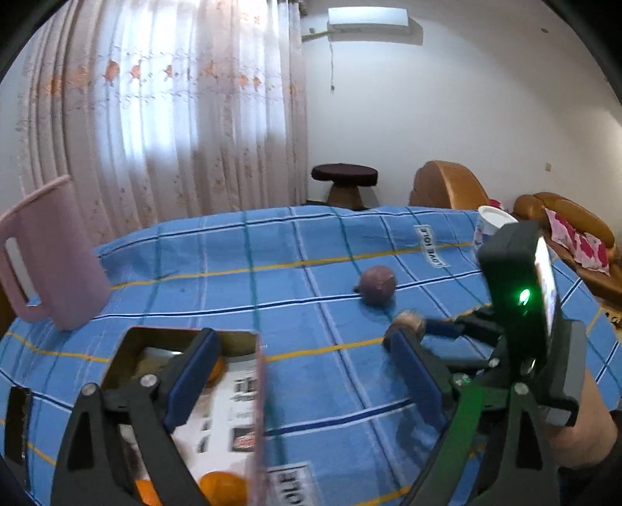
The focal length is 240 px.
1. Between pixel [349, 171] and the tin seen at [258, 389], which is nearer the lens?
the tin seen at [258, 389]
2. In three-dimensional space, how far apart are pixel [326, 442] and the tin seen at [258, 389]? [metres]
0.073 m
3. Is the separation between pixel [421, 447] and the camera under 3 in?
no
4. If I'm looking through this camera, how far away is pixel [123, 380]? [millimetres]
166 mm
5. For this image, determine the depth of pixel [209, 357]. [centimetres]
10.3 cm
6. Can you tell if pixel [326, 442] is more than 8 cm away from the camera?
yes
